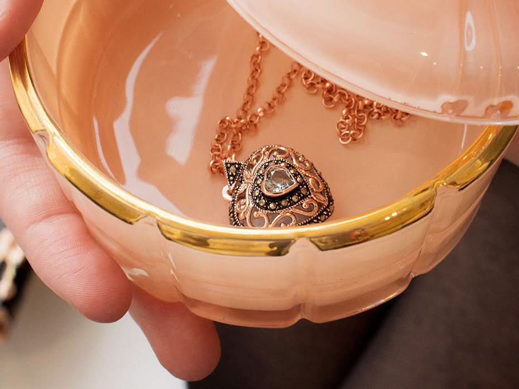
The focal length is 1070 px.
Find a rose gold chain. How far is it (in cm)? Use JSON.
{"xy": [311, 84], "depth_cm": 28.6}
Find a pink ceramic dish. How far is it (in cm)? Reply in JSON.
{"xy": [166, 105], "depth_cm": 27.8}
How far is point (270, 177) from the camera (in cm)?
25.2
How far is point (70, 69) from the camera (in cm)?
26.5
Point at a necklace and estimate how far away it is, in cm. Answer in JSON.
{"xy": [281, 165], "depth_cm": 25.6}
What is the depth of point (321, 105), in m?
0.285
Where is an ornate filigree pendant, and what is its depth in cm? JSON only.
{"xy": [276, 189], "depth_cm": 25.1}
